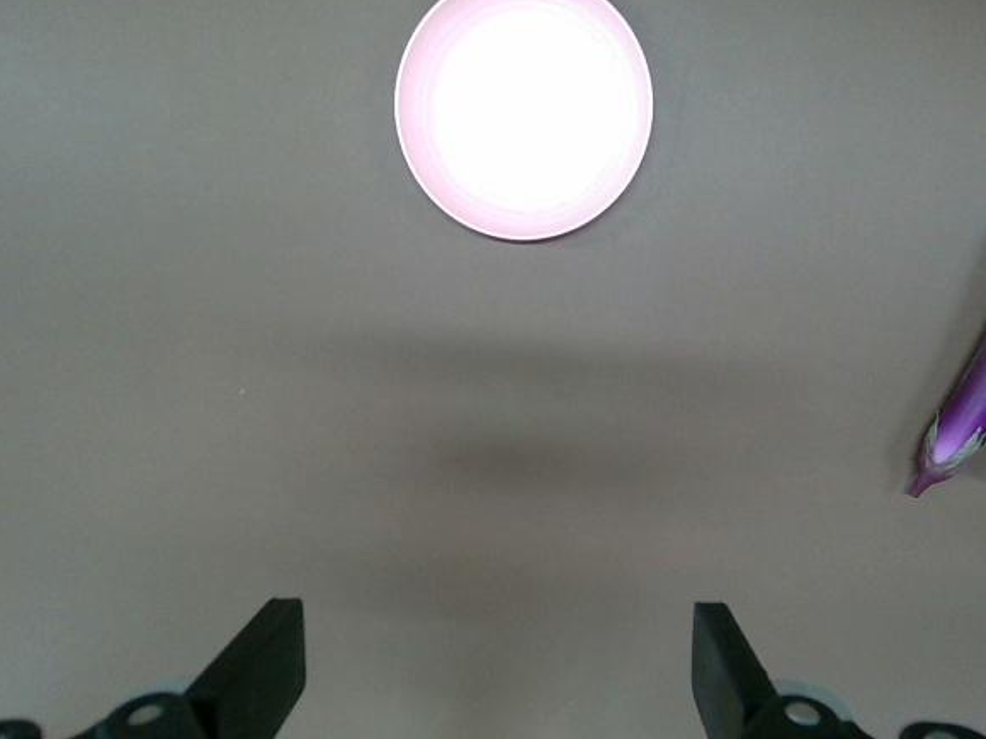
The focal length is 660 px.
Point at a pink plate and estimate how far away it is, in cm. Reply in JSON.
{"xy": [524, 99], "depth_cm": 51.8}
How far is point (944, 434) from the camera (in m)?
0.56
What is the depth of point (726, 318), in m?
0.56
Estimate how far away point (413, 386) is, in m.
0.58
